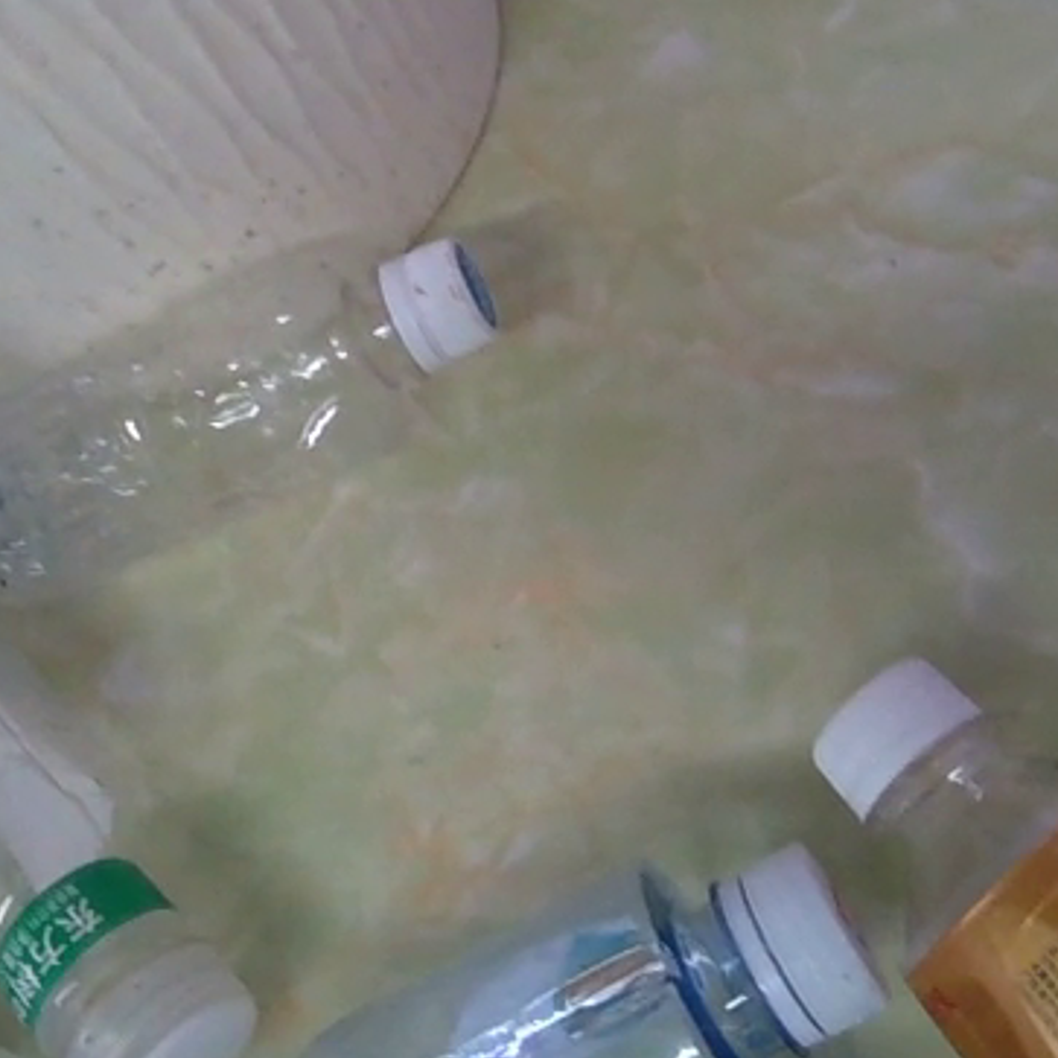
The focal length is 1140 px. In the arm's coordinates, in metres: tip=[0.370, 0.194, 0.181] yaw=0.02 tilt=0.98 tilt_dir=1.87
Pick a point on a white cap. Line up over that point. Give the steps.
White cap: pixel (904, 709)
Spot straight below the gripper: (814, 991)
Gap right in the picture ≈ 0.023 m
Gap up in the picture ≈ 0.046 m
Picture right, in the arm's axes = (cos(yaw), sin(yaw)) = (cos(0.02), sin(0.02)) = (1.000, 0.020)
Picture up, in the arm's axes = (-sin(yaw), cos(yaw)) = (-0.020, 1.000)
Move = gap right * picture right + gap up * picture up = 0.023 * (1.000, 0.020) + 0.046 * (-0.020, 1.000) = (0.022, 0.046) m
Target = tip + move = (0.370, 0.194) + (0.022, 0.046) = (0.392, 0.240) m
Length of the move = sqrt(0.022^2 + 0.046^2) = 0.051 m
Lined up before moving (within 0.02 m)? 0.051 >= 0.02, so no
